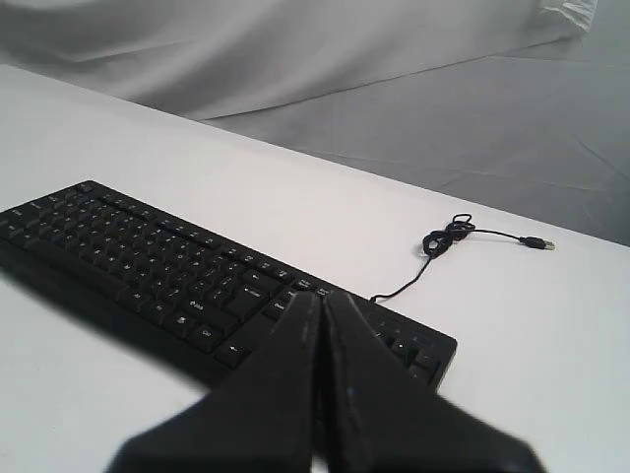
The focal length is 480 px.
Tell me the along-axis distance from the gripper's tips to the keyboard at (176, 271). Answer in a sentence.
The forward offset of the keyboard at (176, 271) from the gripper's fingertips along the approach axis is 28.0cm.
The keyboard at (176, 271) - right of the hand or not? Return a boolean.
False
